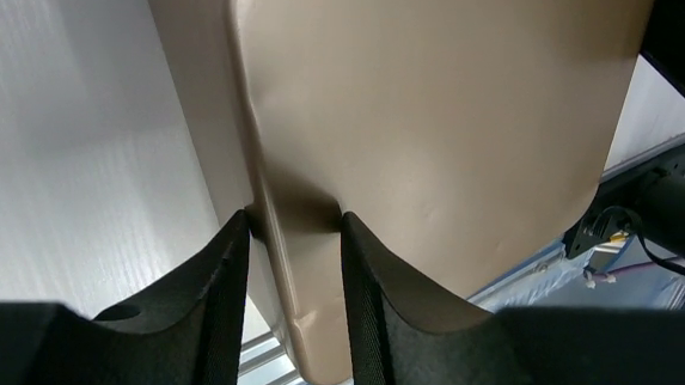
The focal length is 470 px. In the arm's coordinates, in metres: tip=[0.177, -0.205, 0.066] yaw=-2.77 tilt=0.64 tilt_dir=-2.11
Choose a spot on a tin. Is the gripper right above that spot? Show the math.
Tin: at (435, 55)
Where the gripper would land: (294, 221)
Gap right in the picture ≈ 0.038 m
Gap up in the picture ≈ 0.052 m
Picture right, in the arm's axes = (cos(yaw), sin(yaw)) = (cos(-2.77), sin(-2.77)) = (-0.932, -0.363)
Picture up, in the arm's axes = (-sin(yaw), cos(yaw)) = (0.363, -0.932)
Move = gap right × picture right + gap up × picture up = 0.038 × (-0.932, -0.363) + 0.052 × (0.363, -0.932) = (-0.017, -0.062) m
Target = tip + move = (0.177, -0.205) + (-0.017, -0.062) = (0.160, -0.267) m
Distance to move = √((-0.017)² + (-0.062)²) = 0.064 m
Lined up (within 0.02 m)? 0.064 ≥ 0.02, so no
